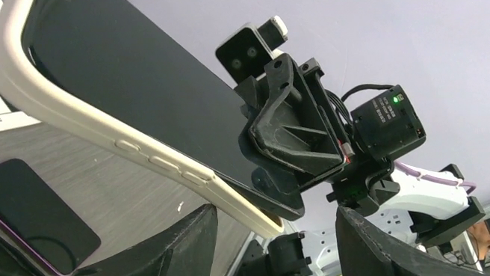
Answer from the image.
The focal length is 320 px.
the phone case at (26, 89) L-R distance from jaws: left: 5.6 centimetres
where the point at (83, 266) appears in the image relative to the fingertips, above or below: below
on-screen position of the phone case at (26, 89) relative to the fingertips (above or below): above
